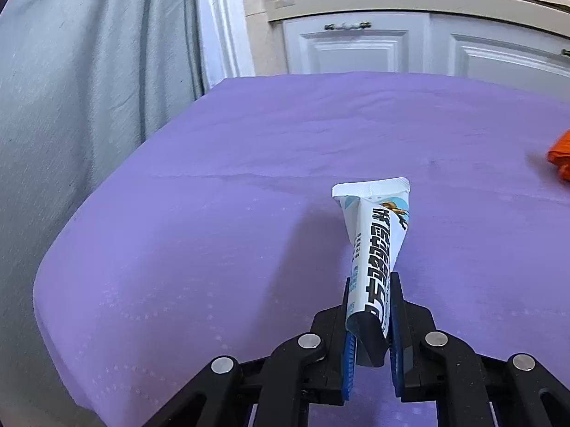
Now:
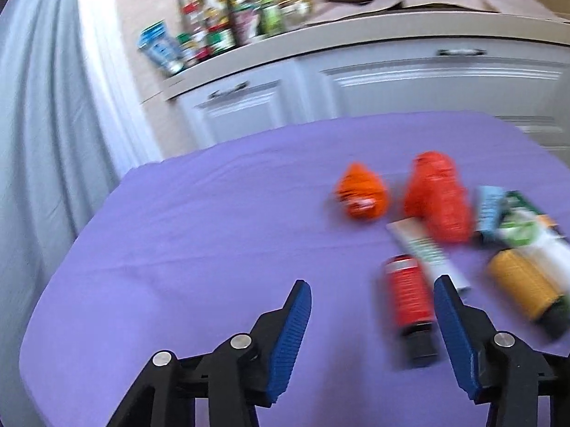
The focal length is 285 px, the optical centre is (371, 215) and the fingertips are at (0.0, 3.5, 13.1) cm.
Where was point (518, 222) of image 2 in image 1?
out of view
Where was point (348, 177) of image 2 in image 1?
[564, 141]
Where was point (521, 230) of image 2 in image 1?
out of view
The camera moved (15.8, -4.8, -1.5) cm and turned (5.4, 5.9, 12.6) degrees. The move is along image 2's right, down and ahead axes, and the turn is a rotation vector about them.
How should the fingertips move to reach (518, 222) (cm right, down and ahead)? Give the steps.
In image 1: out of view, so can't triangulate
Estimated depth ≈ 18.4 cm
Right of the camera ≈ 10.5 cm
Down from the camera ≈ 0.5 cm
Offset = (right, down, depth) - fingertips = (10.5, 0.5, 18.4) - (0.0, 3.5, 13.1) = (10.5, -3.0, 5.3) cm
Is that point where the fingertips would close? no
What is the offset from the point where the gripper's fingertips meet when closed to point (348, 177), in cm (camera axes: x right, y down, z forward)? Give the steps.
In image 1: (564, 141)
Lens distortion: too large to triangulate
Estimated depth ≈ 24.6 cm
Right of the camera = (x - centre x) × depth / focal length = (348 - 371) × 24.6 / 285 = -2.0 cm
Down from the camera = (y - centre y) × depth / focal length = (177 - 215) × 24.6 / 285 = -3.3 cm
Offset = (right, down, depth) - fingertips = (-2.0, -3.3, 24.6) - (0.0, 3.5, 13.1) = (-2.0, -6.8, 11.5) cm
Is that point where the fingertips would close? no
